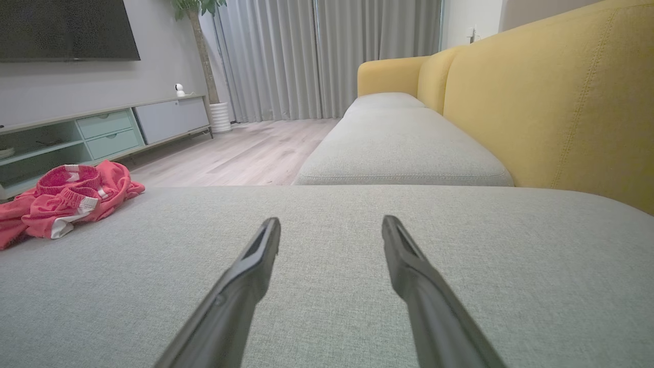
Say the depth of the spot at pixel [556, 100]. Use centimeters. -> The depth is 48.0 centimeters.
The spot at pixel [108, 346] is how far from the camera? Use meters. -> It's roughly 0.208 meters from the lens.
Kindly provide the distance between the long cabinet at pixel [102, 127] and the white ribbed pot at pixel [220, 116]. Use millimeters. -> approx 1556 millimeters
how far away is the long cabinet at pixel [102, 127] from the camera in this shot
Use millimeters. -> 1800 millimeters from the camera.
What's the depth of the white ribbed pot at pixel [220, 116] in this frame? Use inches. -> The depth is 126.9 inches.
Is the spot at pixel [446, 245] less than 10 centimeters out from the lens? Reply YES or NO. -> NO.
